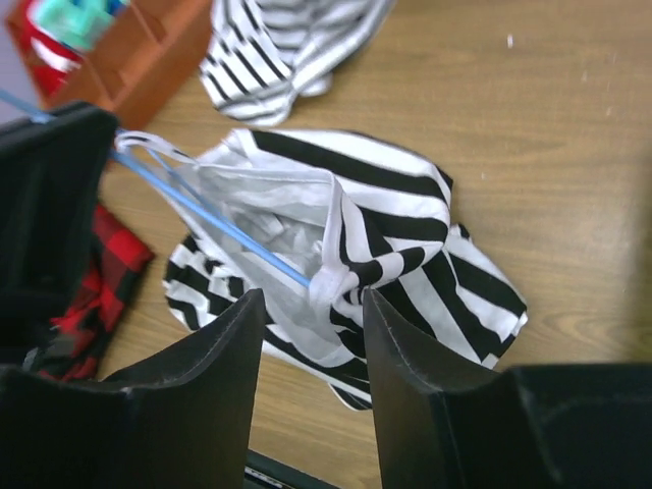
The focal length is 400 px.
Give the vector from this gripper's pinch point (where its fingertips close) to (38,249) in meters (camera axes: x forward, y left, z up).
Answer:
(0.005, 0.107, 0.019)

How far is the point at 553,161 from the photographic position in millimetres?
309

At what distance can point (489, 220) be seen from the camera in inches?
12.80

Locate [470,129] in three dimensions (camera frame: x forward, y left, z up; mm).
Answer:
(335, -119, 98)

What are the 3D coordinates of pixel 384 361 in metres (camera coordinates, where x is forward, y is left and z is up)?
(0.082, -0.012, -0.024)

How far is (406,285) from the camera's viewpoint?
11.28 inches

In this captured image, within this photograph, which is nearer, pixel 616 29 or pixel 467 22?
pixel 616 29

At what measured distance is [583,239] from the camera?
298 millimetres

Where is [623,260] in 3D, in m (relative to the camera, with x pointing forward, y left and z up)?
(0.287, -0.215, -0.010)

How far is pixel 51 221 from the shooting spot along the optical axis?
0.157 m

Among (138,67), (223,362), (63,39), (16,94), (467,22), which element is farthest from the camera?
(16,94)

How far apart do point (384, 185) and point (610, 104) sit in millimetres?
179

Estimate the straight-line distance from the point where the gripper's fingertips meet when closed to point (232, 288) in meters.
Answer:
0.242

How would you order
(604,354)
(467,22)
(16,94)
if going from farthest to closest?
(16,94)
(467,22)
(604,354)

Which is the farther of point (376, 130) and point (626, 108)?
point (376, 130)

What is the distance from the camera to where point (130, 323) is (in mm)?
474

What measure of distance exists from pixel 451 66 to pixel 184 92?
0.299 meters

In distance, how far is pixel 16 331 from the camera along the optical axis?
14.6 cm

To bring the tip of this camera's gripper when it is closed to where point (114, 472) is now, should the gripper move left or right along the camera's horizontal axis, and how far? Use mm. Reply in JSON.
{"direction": "left", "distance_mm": 21}

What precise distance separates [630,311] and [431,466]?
306 millimetres

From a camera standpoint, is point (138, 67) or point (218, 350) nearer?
point (218, 350)

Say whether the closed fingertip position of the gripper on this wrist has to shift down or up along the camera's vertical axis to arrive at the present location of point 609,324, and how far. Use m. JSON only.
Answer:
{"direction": "down", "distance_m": 0.037}

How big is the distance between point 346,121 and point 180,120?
0.208 meters

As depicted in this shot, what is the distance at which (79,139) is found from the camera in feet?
0.525

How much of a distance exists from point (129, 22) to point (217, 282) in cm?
32.4

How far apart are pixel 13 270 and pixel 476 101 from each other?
0.333 meters

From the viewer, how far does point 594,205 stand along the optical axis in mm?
297
